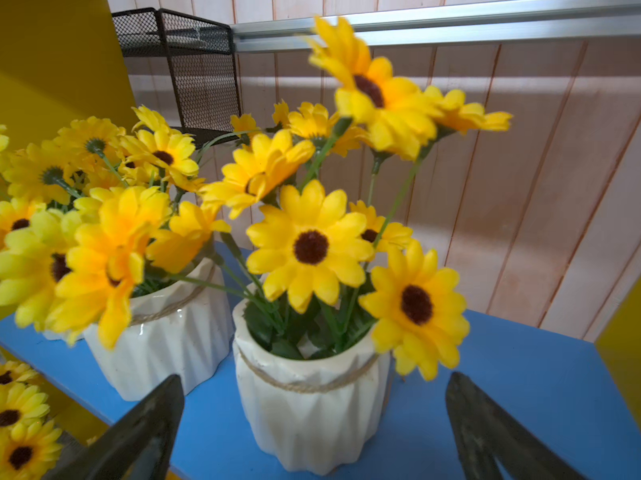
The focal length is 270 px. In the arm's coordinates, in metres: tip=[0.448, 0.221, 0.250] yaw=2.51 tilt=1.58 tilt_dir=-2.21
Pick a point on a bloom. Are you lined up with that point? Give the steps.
Bloom: pixel (309, 254)
Where the gripper would land if lowered vertically: (318, 389)
Error right in the picture ≈ -0.002 m
Error up in the picture ≈ 0.013 m
Picture right, in the arm's axes = (cos(yaw), sin(yaw)) = (cos(2.51), sin(2.51)) = (-0.807, 0.590)
Picture up, in the arm's axes = (-sin(yaw), cos(yaw)) = (-0.590, -0.807)
Move = error right × picture right + error up × picture up = -0.002 × (-0.807, 0.590) + 0.013 × (-0.590, -0.807) = (-0.006, -0.012) m
Target = tip + move = (0.448, 0.221) + (-0.006, -0.012) = (0.442, 0.209) m
Distance to move = √((-0.006)² + (-0.012)²) = 0.013 m
Lined up (within 0.02 m)? 0.013 < 0.02, so yes
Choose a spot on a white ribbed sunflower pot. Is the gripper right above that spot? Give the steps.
White ribbed sunflower pot: pixel (181, 344)
Where the gripper would land if lowered vertically: (318, 389)
Error right in the picture ≈ -0.089 m
Error up in the picture ≈ 0.064 m
Picture right, in the arm's axes = (cos(yaw), sin(yaw)) = (cos(2.51), sin(2.51)) = (-0.807, 0.590)
Picture up, in the arm's axes = (-sin(yaw), cos(yaw)) = (-0.590, -0.807)
Move = error right × picture right + error up × picture up = -0.089 × (-0.807, 0.590) + 0.064 × (-0.590, -0.807) = (0.034, -0.104) m
Target = tip + move = (0.448, 0.221) + (0.034, -0.104) = (0.482, 0.117) m
Distance to move = √(0.034² + (-0.104)²) = 0.109 m
Lined up (within 0.02 m)? 0.109 ≥ 0.02, so no
